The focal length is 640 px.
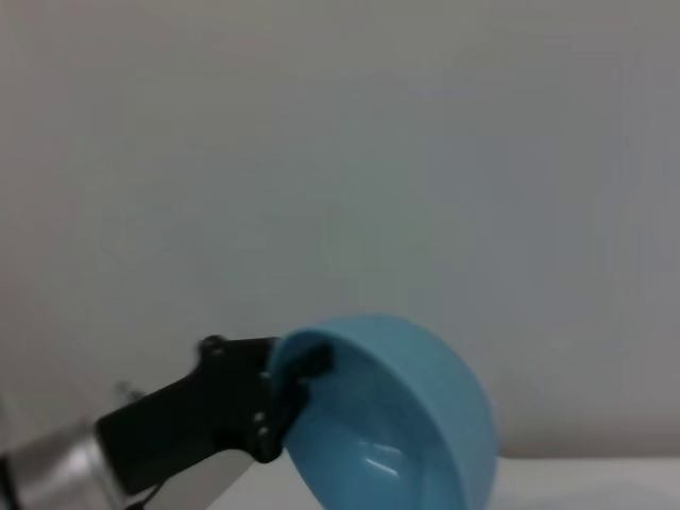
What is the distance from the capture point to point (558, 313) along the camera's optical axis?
465 millimetres

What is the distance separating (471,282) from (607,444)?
16.8 centimetres

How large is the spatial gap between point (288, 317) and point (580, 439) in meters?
0.288

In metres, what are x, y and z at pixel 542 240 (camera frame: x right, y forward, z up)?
(0.133, 0.439, 0.011)

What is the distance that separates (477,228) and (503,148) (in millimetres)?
69

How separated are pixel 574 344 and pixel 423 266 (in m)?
0.126

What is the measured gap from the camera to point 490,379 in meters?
0.542

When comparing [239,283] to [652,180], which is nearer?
[652,180]

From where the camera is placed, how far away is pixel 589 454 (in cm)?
52.5

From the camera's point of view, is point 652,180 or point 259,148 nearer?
point 652,180

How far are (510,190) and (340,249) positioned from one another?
171 millimetres

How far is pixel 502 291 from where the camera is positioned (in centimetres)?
48.4

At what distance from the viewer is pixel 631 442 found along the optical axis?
493 millimetres

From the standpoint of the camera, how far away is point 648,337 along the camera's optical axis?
1.428 feet

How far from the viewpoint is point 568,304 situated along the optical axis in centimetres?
45.6

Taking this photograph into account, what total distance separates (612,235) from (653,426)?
0.161 metres

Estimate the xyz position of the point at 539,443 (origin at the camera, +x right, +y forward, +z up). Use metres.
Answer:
(0.162, 0.549, -0.158)

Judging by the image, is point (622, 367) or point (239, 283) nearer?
point (622, 367)

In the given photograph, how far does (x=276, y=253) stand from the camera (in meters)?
0.600

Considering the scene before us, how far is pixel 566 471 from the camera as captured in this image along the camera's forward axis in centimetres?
51.2

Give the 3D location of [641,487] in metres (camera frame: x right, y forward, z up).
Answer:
(0.206, 0.456, -0.162)
